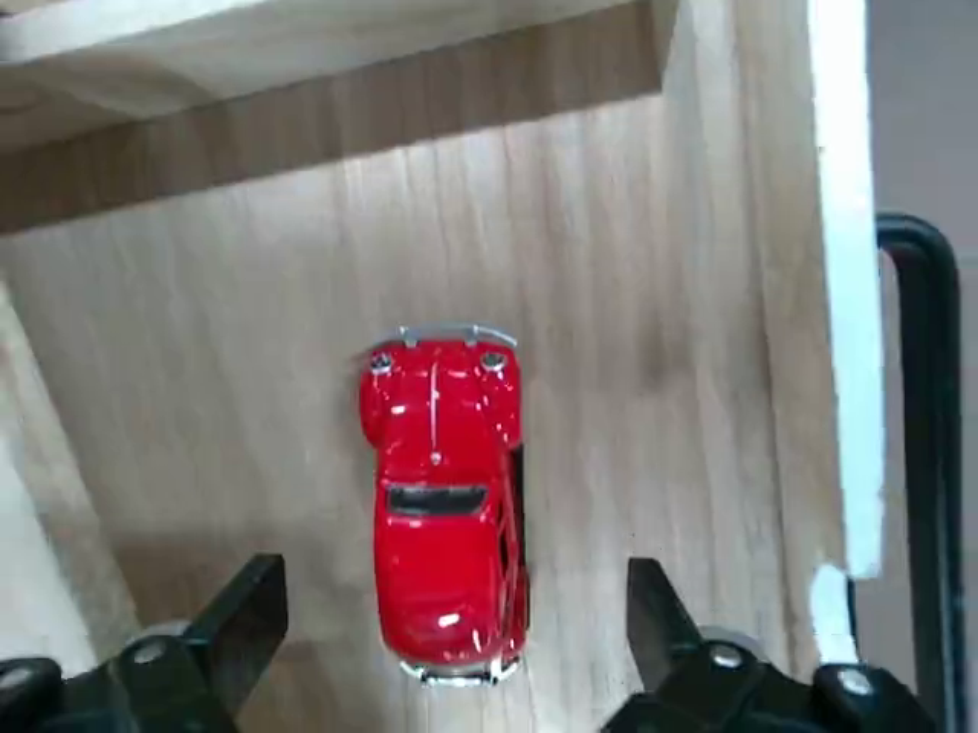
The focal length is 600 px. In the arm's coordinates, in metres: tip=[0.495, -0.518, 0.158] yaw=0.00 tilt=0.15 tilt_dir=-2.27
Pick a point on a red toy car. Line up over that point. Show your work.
Red toy car: at (442, 513)
Spot straight below the gripper: (460, 567)
Error right in the picture ≈ -0.003 m
Error up in the picture ≈ 0.018 m
Picture right, in the arm's axes = (cos(yaw), sin(yaw)) = (cos(0.00), sin(0.00)) = (1.000, 0.000)
Picture up, in the arm's axes = (-sin(yaw), cos(yaw)) = (0.000, 1.000)
Move = error right × picture right + error up × picture up = -0.003 × (1.000, 0.000) + 0.018 × (0.000, 1.000) = (-0.003, 0.018) m
Target = tip + move = (0.495, -0.518) + (-0.003, 0.018) = (0.492, -0.500) m
Distance to move = √((-0.003)² + 0.018²) = 0.018 m
Lined up before the move (within 0.02 m)? 0.018 < 0.02, so yes
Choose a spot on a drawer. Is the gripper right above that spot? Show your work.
Drawer: at (612, 304)
Spot straight below the gripper: (460, 567)
Error right in the picture ≈ 0.039 m
Error up in the picture ≈ 0.066 m
Picture right, in the arm's axes = (cos(yaw), sin(yaw)) = (cos(0.00), sin(0.00)) = (1.000, 0.000)
Picture up, in the arm's axes = (-sin(yaw), cos(yaw)) = (0.000, 1.000)
Move = error right × picture right + error up × picture up = 0.039 × (1.000, 0.000) + 0.066 × (0.000, 1.000) = (0.039, 0.066) m
Target = tip + move = (0.495, -0.518) + (0.039, 0.066) = (0.534, -0.452) m
Distance to move = √(0.039² + 0.066²) = 0.077 m
Lined up (within 0.02 m)? 0.077 ≥ 0.02, so no
